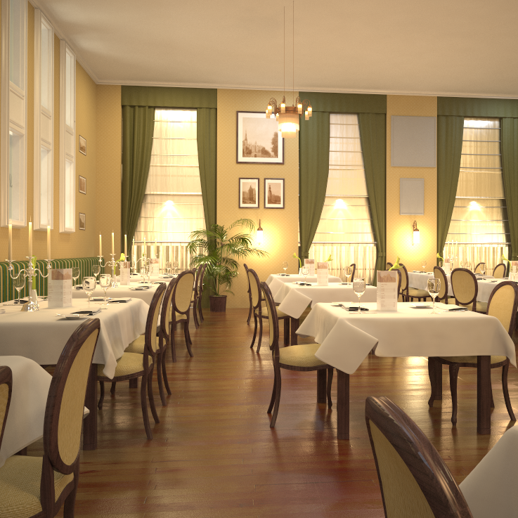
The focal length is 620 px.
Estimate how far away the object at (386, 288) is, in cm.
427.8
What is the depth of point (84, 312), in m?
4.019
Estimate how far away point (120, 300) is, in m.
4.971
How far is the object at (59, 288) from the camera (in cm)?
448.6
